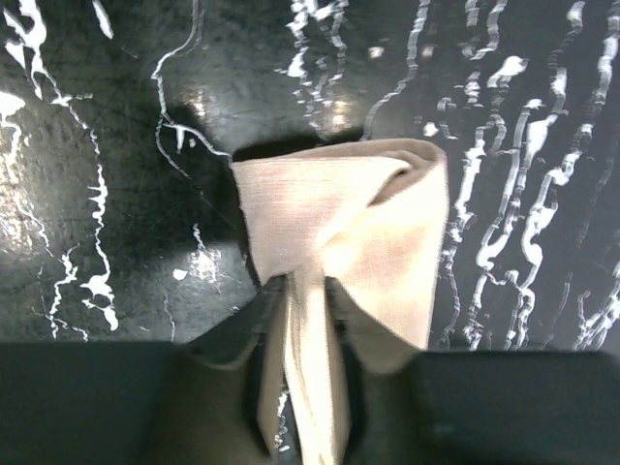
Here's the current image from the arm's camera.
In the real scene, point <212, 83> and point <16, 248> are separated by 9.1 centimeters, point to point.
Along the camera's viewing axis, point <16, 248> is 13.2 centimeters out.
Seen from the camera, point <125, 187> lies at a depth of 13.9 centimeters.
The straight-line distance between point <566, 245> and point <517, 202> is 7.7 centimeters.
Between point <517, 202> and point <566, 245>, the lens is nearest to point <517, 202>.
Weighing point <212, 83> against point <479, 170> for camera distance, the nearer is point <212, 83>.
The scene depth at point <232, 96> is 14.3 centimeters.
